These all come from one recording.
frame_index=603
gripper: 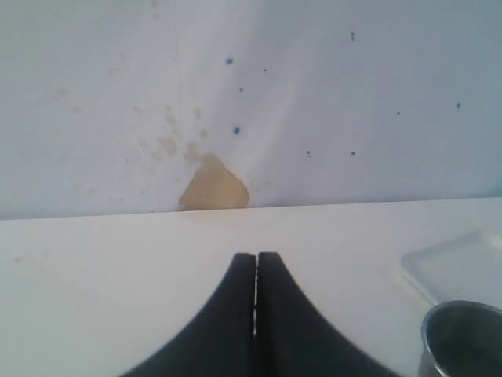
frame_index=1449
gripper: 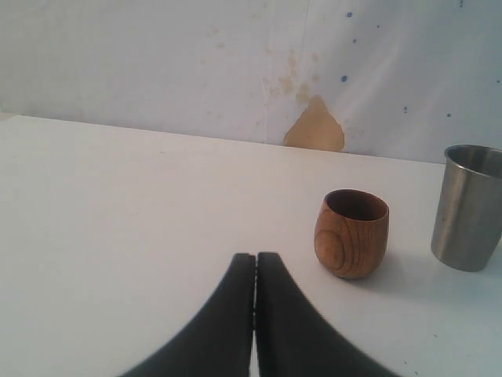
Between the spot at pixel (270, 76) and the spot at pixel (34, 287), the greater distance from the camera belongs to the spot at pixel (270, 76).
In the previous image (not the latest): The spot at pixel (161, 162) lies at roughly 61.5 centimetres from the camera.
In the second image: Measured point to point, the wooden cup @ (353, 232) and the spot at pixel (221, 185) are 22.0 centimetres apart.
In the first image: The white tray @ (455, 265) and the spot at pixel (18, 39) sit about 65.9 centimetres from each other.
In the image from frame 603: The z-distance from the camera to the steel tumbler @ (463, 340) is 32.2 centimetres.
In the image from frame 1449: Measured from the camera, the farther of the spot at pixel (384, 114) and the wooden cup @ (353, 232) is the spot at pixel (384, 114).
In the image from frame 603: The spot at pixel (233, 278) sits 9.6 centimetres from the camera.
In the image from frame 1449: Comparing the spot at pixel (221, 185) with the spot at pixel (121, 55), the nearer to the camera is the spot at pixel (221, 185).
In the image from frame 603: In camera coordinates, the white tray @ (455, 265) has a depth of 53.0 centimetres.
